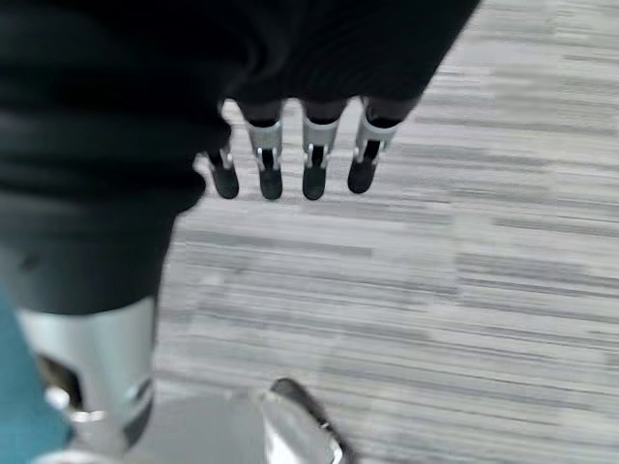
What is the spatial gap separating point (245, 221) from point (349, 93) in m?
0.61

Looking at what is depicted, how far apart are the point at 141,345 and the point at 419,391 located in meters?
0.54

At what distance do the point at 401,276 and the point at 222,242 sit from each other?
37.7 cm

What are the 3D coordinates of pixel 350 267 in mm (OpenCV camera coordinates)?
(112, 41, 610)

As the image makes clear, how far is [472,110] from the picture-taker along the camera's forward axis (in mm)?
763

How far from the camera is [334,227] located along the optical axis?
0.65 meters

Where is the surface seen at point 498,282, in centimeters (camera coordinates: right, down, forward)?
(37.7, 6.7, 56.8)

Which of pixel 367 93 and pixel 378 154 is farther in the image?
pixel 378 154

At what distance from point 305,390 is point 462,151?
2.048 ft

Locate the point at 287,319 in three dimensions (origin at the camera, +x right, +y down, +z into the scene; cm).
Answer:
(-1.3, 13.8, 57.7)

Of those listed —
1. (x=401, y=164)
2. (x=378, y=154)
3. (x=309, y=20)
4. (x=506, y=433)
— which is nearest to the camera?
(x=309, y=20)

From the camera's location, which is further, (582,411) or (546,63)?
(546,63)

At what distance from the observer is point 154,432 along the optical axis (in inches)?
9.93

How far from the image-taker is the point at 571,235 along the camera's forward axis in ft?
1.95

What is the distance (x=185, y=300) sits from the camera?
24.17 inches

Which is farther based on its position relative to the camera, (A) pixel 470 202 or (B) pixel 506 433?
(A) pixel 470 202

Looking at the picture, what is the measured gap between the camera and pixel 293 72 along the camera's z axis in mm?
72

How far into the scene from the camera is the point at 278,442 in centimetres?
31.0

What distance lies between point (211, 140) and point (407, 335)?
1.832 ft

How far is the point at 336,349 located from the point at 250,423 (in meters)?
0.27

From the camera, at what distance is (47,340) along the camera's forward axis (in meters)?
0.06

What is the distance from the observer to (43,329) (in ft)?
0.20

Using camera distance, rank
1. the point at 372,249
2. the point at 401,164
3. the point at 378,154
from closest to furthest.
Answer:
the point at 378,154 → the point at 372,249 → the point at 401,164
